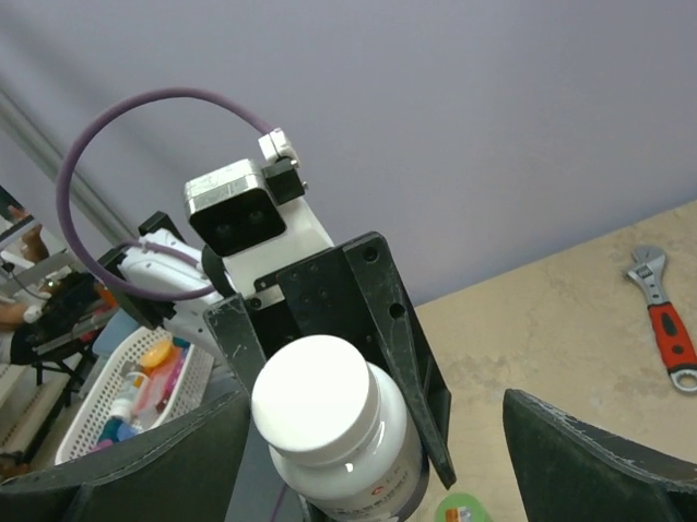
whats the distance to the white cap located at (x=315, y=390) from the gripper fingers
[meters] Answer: 0.018 m.
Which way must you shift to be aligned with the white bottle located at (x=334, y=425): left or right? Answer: Left.
